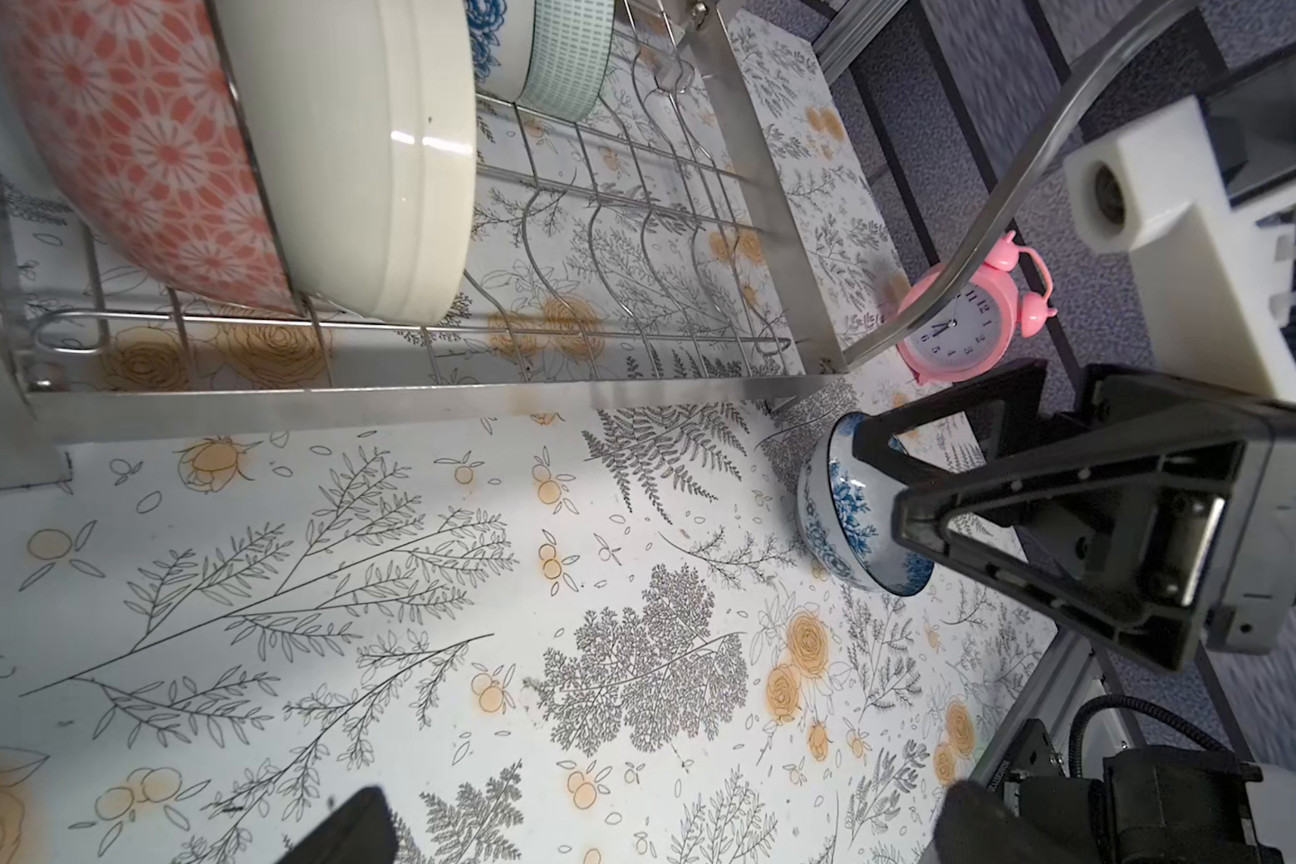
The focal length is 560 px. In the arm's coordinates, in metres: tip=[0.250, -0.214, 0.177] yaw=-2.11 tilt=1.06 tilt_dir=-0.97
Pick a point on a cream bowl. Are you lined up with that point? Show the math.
Cream bowl: pixel (372, 153)
Going straight down, the gripper lands at: (409, 794)
Gap right in the image ≈ -0.067 m
Gap up in the image ≈ 0.144 m
Image right, in the arm's axes = (cos(yaw), sin(yaw)) = (cos(-2.11), sin(-2.11)) = (-0.513, -0.858)
Image up, in the arm's axes = (-sin(yaw), cos(yaw)) = (0.858, -0.513)
Move = gap right * image right + gap up * image up = -0.067 * (-0.513, -0.858) + 0.144 * (0.858, -0.513) = (0.158, -0.016) m
New position = tip + move = (0.250, -0.214) + (0.158, -0.016) = (0.408, -0.230) m
Length of the move = sqrt(0.158^2 + (-0.016)^2) = 0.159 m
Lined up (within 0.02 m)? 0.159 >= 0.02, so no
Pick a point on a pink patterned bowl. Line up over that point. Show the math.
Pink patterned bowl: pixel (140, 153)
Going straight down, the gripper lands at: (409, 794)
Gap right in the image ≈ -0.108 m
Gap up in the image ≈ 0.122 m
Image right, in the arm's axes = (cos(yaw), sin(yaw)) = (cos(-2.11), sin(-2.11)) = (-0.513, -0.858)
Image up, in the arm's axes = (-sin(yaw), cos(yaw)) = (0.858, -0.513)
Move = gap right * image right + gap up * image up = -0.108 * (-0.513, -0.858) + 0.122 * (0.858, -0.513) = (0.160, 0.030) m
New position = tip + move = (0.250, -0.214) + (0.160, 0.030) = (0.410, -0.184) m
Length of the move = sqrt(0.160^2 + 0.030^2) = 0.163 m
Already lined up (within 0.02 m)? 0.163 >= 0.02, so no
